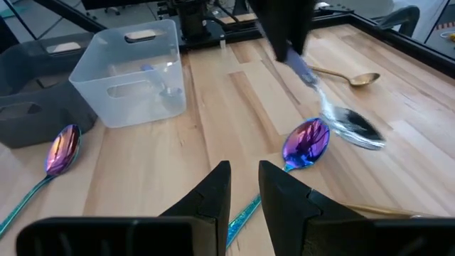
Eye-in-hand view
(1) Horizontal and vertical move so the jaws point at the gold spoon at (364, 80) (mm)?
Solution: right by 208 mm / up by 1 mm
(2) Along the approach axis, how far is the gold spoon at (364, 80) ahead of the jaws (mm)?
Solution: around 272 mm
